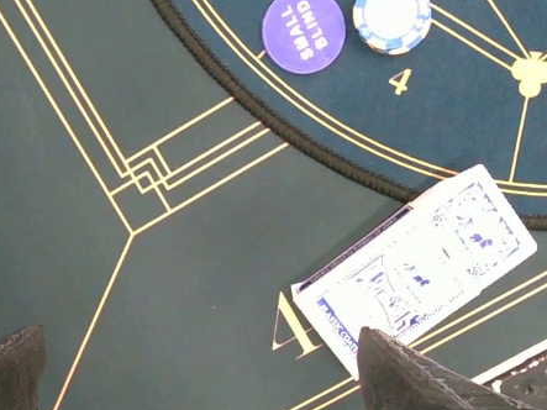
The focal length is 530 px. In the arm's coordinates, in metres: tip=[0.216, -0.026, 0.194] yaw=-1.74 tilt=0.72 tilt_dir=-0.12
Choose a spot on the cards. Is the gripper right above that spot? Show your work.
Cards: pixel (414, 264)
Where the gripper would land: (225, 253)
Gap right in the image ≈ 0.110 m
Gap up in the image ≈ -0.003 m
Image right, in the arm's axes = (cos(yaw), sin(yaw)) = (cos(-1.74), sin(-1.74)) = (-0.168, -0.986)
Image up, in the arm's axes = (-sin(yaw), cos(yaw)) = (0.986, -0.168)
Move = gap right × image right + gap up × image up = 0.110 × (-0.168, -0.986) + (-0.003) × (0.986, -0.168) = (-0.021, -0.108) m
Target = tip + move = (0.216, -0.026) + (-0.021, -0.108) = (0.195, -0.134) m
Length of the move = √((-0.021)² + (-0.108)²) = 0.110 m
Lined up (within 0.02 m)? 0.110 ≥ 0.02, so no
